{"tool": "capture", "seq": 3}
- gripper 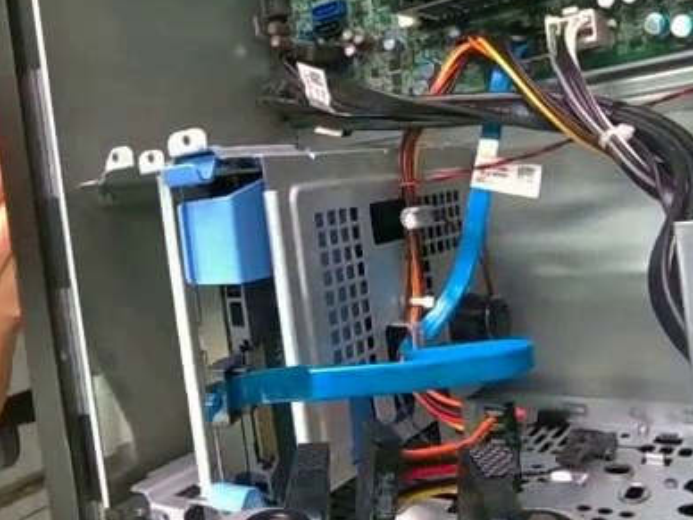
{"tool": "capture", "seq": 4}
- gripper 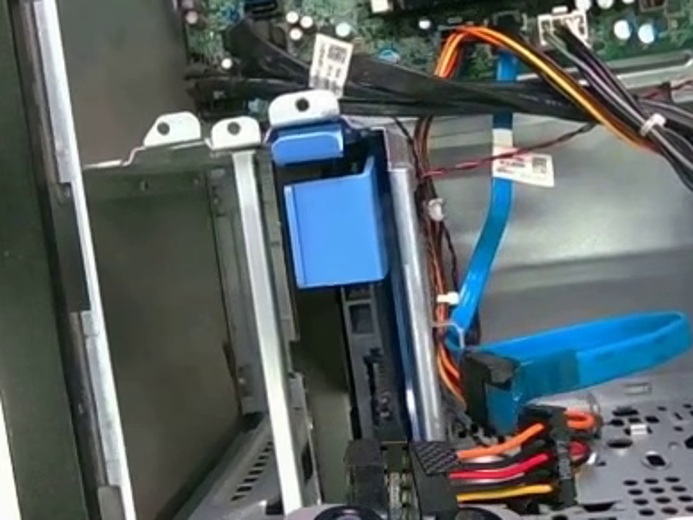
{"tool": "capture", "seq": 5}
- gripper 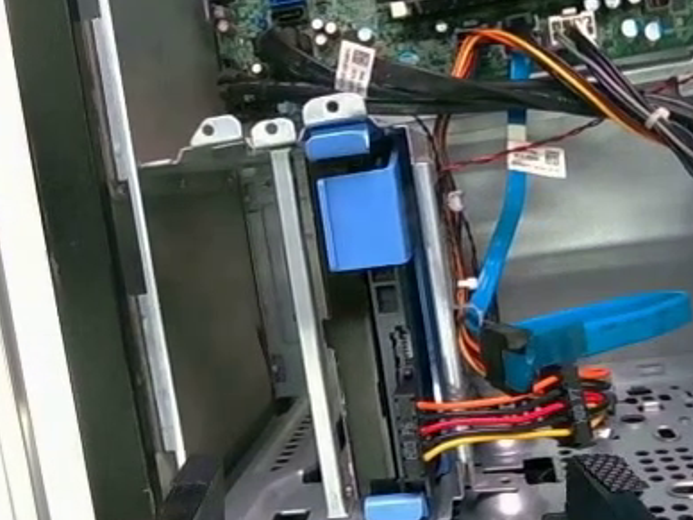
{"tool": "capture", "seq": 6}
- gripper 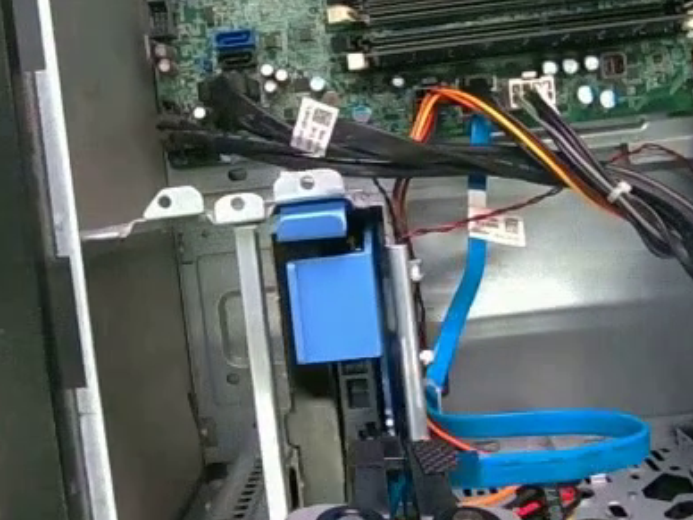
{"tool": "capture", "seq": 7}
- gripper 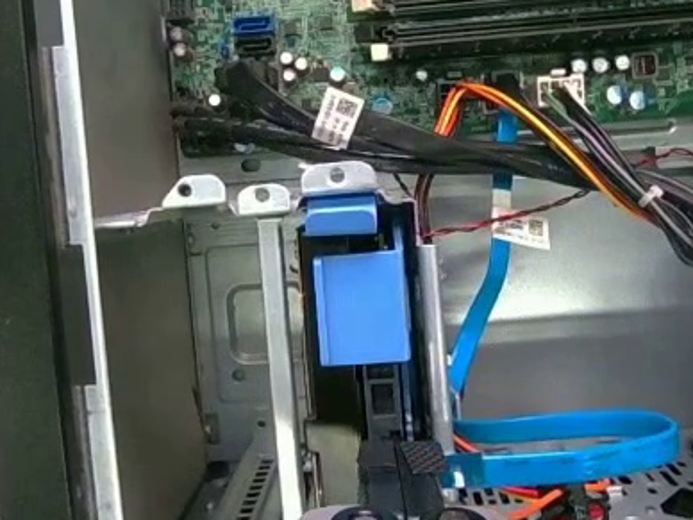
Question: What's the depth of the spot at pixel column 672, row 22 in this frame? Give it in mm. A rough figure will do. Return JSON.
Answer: {"value_mm": 272}

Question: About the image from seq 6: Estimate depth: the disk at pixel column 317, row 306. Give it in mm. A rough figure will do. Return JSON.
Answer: {"value_mm": 178}

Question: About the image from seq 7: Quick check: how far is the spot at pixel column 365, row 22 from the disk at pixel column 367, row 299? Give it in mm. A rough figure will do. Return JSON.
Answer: {"value_mm": 164}

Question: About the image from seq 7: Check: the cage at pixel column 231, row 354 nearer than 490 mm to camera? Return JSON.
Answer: {"value": true}

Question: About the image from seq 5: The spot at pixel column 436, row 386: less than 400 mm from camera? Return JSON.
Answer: {"value": true}

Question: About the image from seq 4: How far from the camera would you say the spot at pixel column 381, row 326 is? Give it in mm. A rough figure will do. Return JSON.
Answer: {"value_mm": 181}

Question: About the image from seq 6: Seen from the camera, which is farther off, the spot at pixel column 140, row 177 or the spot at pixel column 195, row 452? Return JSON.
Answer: {"value": "spot at pixel column 195, row 452"}

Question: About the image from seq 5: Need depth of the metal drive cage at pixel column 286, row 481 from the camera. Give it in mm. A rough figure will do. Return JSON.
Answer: {"value_mm": 249}

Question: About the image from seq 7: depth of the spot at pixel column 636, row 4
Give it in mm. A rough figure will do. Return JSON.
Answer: {"value_mm": 285}

